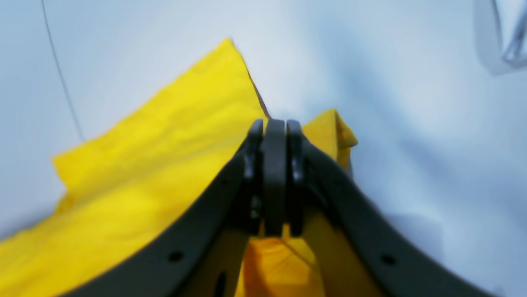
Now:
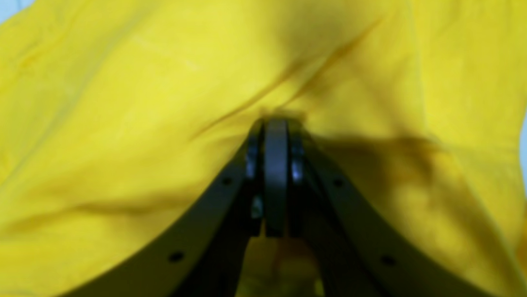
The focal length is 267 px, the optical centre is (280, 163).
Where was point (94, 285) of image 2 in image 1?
on the gripper
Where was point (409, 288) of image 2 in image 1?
on the gripper
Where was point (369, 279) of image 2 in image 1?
on the gripper
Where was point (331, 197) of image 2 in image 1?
on the gripper
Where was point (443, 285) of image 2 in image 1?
on the gripper
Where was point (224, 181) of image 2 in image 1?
on the gripper
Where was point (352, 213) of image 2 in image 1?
on the gripper
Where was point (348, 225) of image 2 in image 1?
on the gripper
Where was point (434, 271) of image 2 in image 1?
on the gripper
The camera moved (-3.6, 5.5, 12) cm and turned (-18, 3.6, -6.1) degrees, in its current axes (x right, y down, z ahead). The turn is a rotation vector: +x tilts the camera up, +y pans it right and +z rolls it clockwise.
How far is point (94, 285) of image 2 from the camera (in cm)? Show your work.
In image 1: it moves with the camera, so can't triangulate
Depth by eye ≈ 4.9 cm
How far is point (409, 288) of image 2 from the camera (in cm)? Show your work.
In image 1: it moves with the camera, so can't triangulate
Depth by eye ≈ 5.0 cm
